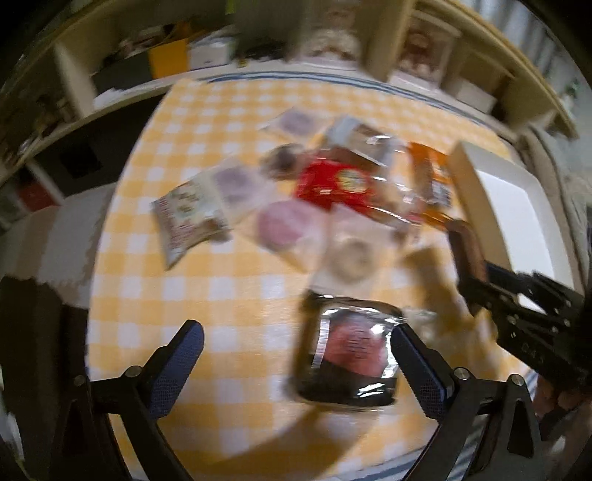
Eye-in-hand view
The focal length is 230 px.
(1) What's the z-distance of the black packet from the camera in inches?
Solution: 5.3 in.
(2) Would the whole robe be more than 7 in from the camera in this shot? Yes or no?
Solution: No whole robe in this image.
